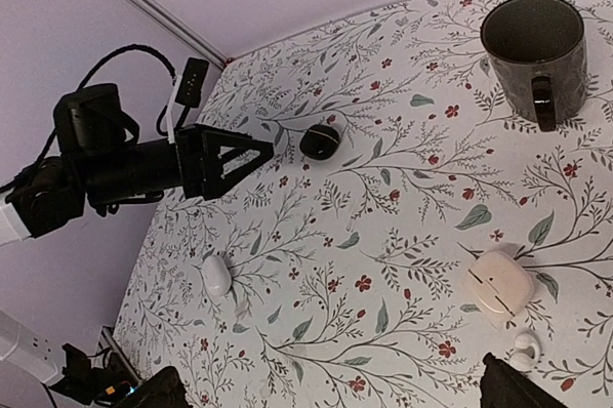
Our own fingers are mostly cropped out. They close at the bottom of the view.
Measured at the fingertips, my distance to the dark mug at [533, 34] is 32.3 cm.
